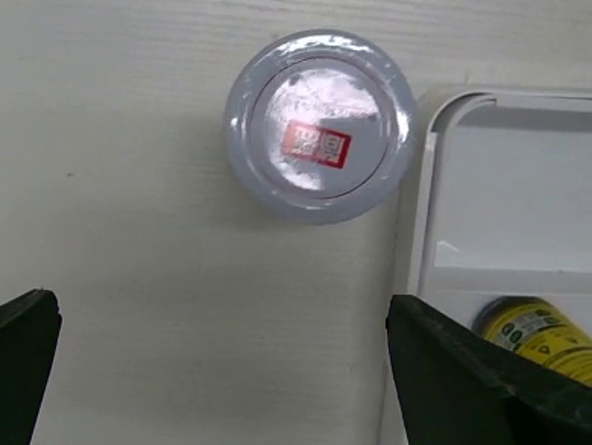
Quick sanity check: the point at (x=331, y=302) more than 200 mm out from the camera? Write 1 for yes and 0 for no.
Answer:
1
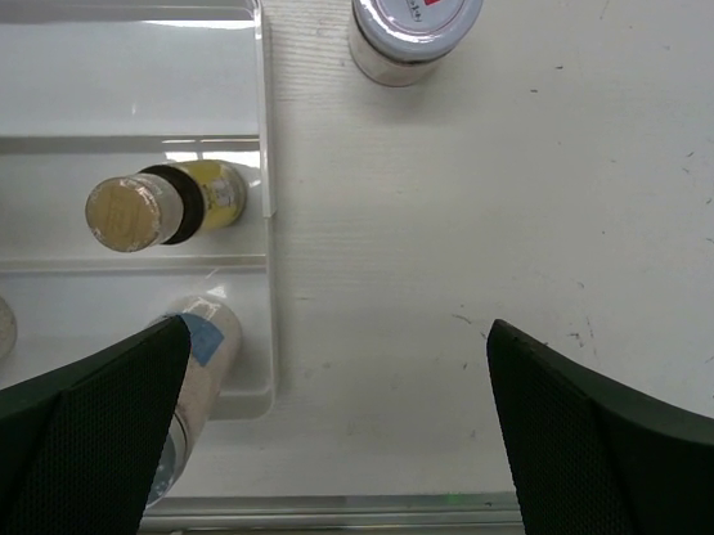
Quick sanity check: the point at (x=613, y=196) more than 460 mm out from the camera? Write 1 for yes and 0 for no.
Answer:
0
